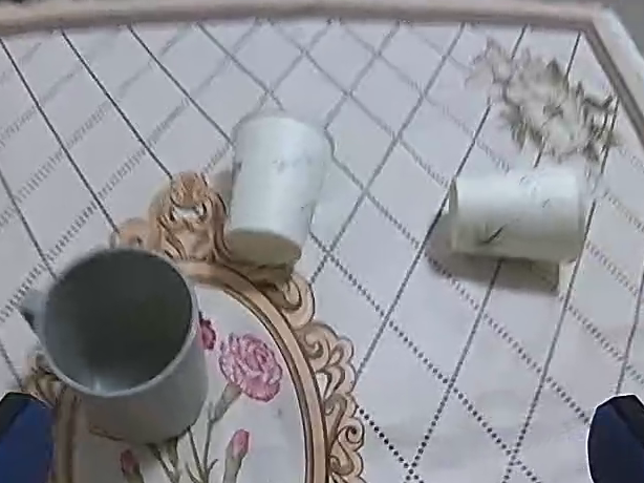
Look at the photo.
Would a 3 cm gap between the fingers be too small for the white paper cup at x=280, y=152?
Options: No | Yes
Yes
The grey metal mug at x=116, y=323 needs to end up where the white paper cup at x=280, y=152 is; how far left/right, up/down and forward/back should it go by the camera's axes?
Options: left: 9 cm, down: 10 cm, forward: 8 cm | right: 9 cm, down: 10 cm, forward: 8 cm | left: 9 cm, up: 10 cm, forward: 8 cm | right: 9 cm, up: 10 cm, forward: 8 cm
right: 9 cm, up: 10 cm, forward: 8 cm
